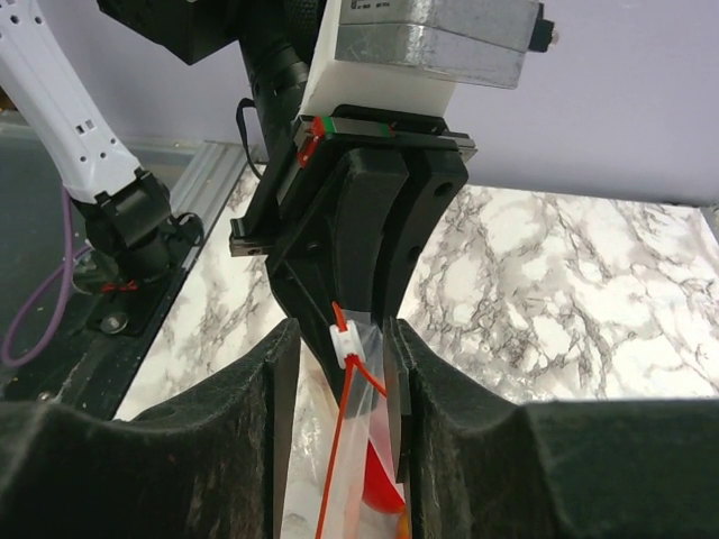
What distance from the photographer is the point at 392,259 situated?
183mm

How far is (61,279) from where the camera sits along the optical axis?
56.1 centimetres

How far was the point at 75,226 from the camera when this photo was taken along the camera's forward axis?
62.4cm

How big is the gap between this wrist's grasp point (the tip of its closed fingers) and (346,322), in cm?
3.4

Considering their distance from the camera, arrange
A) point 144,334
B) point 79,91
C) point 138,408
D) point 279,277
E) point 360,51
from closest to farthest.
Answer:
1. point 360,51
2. point 279,277
3. point 79,91
4. point 138,408
5. point 144,334

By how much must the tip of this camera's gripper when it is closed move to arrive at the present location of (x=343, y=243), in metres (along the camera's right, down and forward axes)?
(0.000, -0.029, 0.018)

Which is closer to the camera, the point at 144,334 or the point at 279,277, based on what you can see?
the point at 279,277

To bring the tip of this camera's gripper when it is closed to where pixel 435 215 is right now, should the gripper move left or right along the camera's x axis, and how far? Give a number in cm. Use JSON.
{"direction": "right", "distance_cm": 3.7}

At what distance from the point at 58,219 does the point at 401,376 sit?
703 millimetres

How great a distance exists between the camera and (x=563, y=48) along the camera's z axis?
554mm

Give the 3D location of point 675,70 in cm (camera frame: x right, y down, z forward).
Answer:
(39.5, -25.3, 55.0)

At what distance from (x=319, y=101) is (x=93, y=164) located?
0.37 meters

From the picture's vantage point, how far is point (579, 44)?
54.7 cm

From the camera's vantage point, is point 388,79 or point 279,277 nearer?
point 388,79

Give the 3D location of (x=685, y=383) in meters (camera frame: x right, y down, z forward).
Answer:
(0.350, 0.121, 0.472)

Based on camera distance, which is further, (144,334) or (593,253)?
(593,253)

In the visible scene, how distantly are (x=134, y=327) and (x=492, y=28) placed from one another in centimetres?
51.3

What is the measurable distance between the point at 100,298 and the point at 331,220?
479 millimetres

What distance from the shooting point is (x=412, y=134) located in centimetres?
16.1

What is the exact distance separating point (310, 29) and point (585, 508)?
8.09 inches

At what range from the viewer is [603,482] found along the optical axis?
3.1 cm

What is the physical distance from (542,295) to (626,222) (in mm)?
206

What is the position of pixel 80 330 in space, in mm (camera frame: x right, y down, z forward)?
(-328, 69, 510)

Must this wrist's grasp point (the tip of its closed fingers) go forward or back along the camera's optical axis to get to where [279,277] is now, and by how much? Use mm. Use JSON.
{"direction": "forward", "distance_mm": 66}

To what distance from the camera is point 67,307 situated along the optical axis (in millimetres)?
534

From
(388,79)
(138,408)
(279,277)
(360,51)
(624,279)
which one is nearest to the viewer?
(360,51)

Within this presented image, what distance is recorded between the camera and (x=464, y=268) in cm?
57.8
